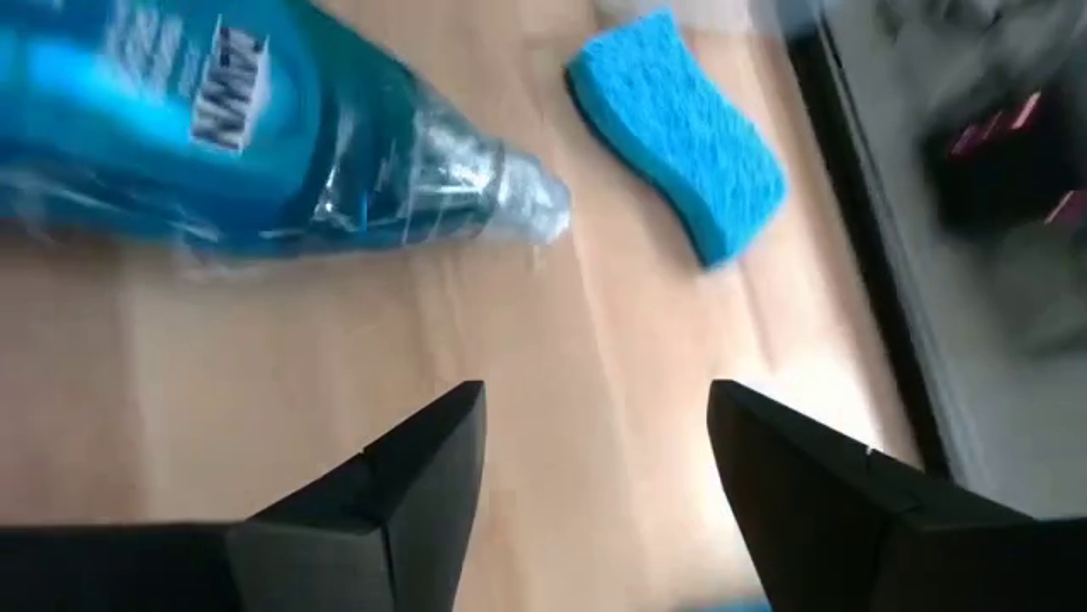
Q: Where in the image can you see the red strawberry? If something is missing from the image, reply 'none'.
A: none
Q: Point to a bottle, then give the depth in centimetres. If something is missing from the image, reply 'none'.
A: [223, 138], 12 centimetres
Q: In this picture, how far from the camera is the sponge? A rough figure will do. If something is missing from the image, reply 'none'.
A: 23 centimetres
